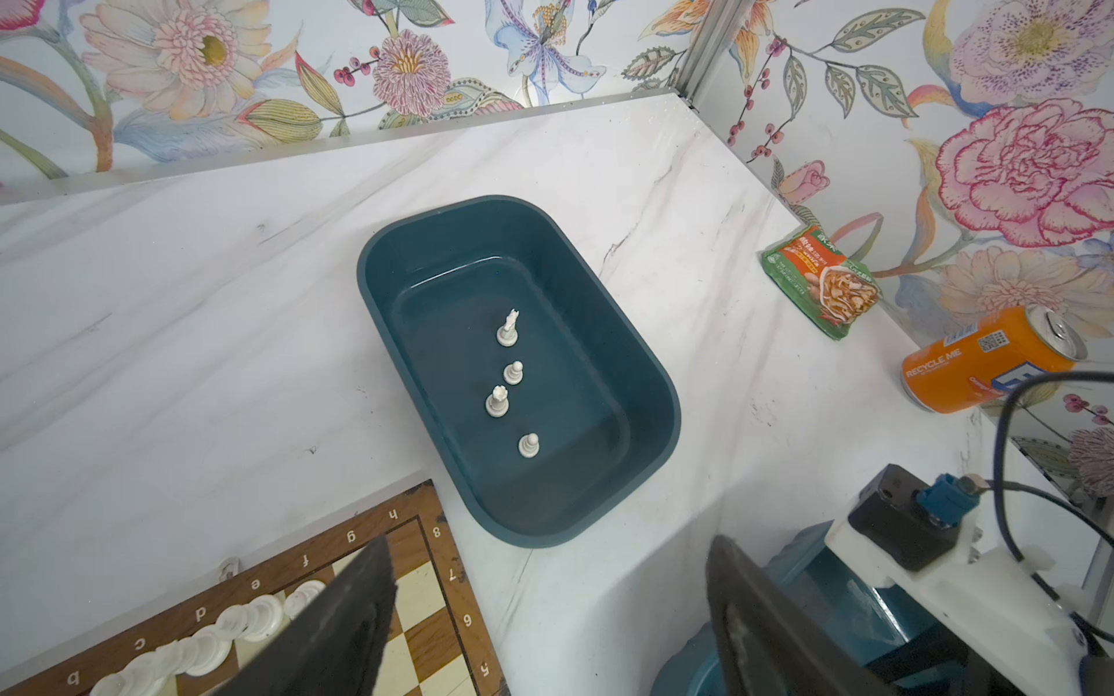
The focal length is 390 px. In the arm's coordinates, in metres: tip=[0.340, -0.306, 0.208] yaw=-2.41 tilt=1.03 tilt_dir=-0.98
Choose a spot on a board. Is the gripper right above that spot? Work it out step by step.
Board: pixel (438, 656)
Where the gripper would land: (481, 585)
Gap right in the image ~ -0.023 m
Gap up in the image ~ -0.033 m
Image right, in the arm's axes = (cos(yaw), sin(yaw)) = (cos(-2.41), sin(-2.41)) = (-0.744, -0.668)
Image up, in the arm's axes = (-sin(yaw), cos(yaw)) = (0.668, -0.744)
Move = gap right * image right + gap up * image up = -0.023 * (-0.744, -0.668) + (-0.033) * (0.668, -0.744) = (-0.005, 0.040) m
Goal = tip + move = (0.340, -0.306) + (-0.005, 0.040) = (0.335, -0.266) m
Length of the move = sqrt((-0.005)**2 + 0.040**2) = 0.040 m
Lined up (within 0.02 m)? 0.040 >= 0.02, so no
